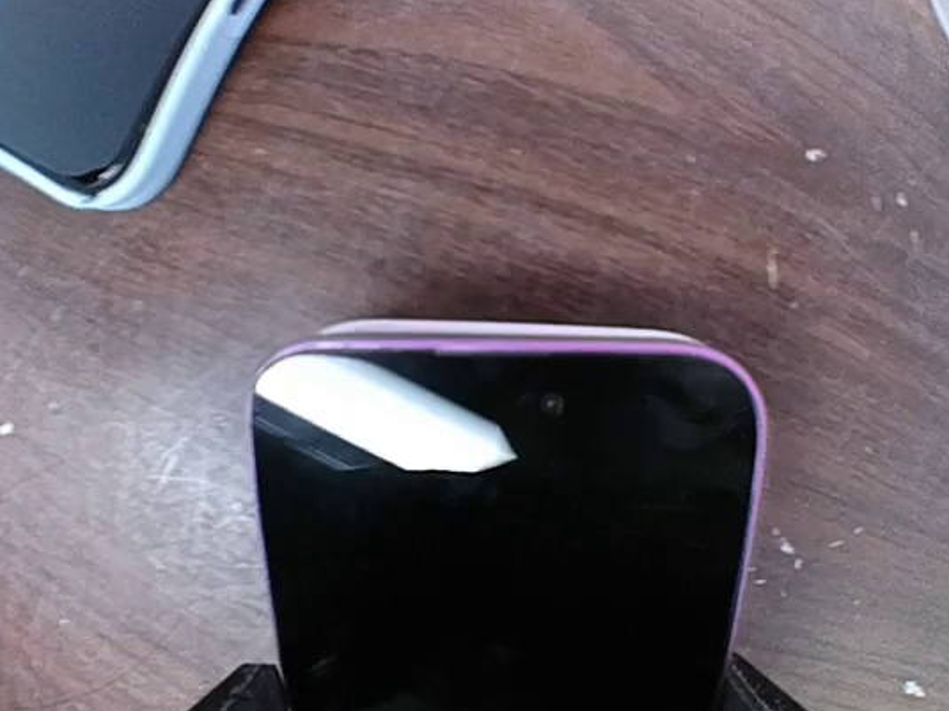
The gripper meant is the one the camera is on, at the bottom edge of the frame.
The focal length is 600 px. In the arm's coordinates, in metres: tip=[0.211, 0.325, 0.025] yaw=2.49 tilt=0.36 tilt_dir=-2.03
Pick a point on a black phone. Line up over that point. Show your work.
Black phone: pixel (504, 577)
Where the gripper would land: (486, 698)
Error right in the image ≈ 0.004 m
Error up in the image ≈ 0.027 m
Image right, in the arm's axes = (cos(yaw), sin(yaw)) = (cos(2.49), sin(2.49)) = (-0.795, 0.606)
Image up, in the arm's axes = (-sin(yaw), cos(yaw)) = (-0.606, -0.795)
Move = error right × image right + error up × image up = 0.004 × (-0.795, 0.606) + 0.027 × (-0.606, -0.795) = (-0.020, -0.019) m
Goal = tip + move = (0.211, 0.325) + (-0.020, -0.019) = (0.191, 0.306) m
Distance to move = √((-0.020)² + (-0.019)²) = 0.028 m
Lined up to begin with (within 0.02 m)? 0.028 ≥ 0.02, so no
